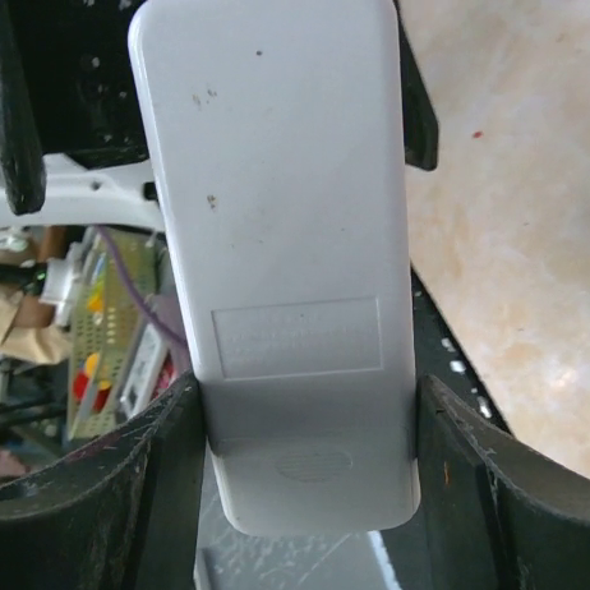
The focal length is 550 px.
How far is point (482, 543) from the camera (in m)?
0.085
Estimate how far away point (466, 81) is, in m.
0.377
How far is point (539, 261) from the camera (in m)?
0.303
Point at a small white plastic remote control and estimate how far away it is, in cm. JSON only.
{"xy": [266, 73], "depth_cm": 10.6}
